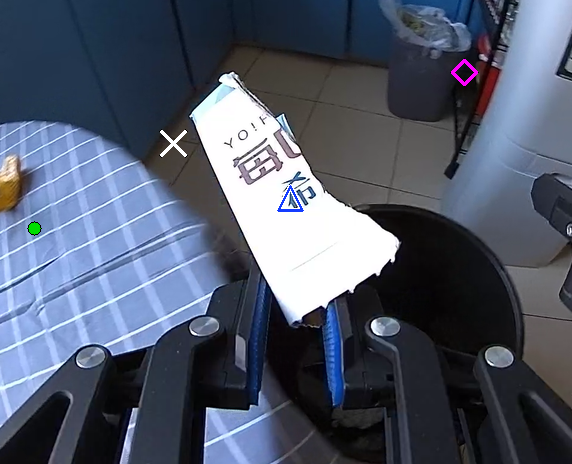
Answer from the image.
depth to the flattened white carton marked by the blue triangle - 9.9 cm.
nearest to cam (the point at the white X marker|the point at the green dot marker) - The point at the green dot marker.
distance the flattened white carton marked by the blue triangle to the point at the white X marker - 109.7 cm.
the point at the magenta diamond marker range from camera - 98.9 cm.
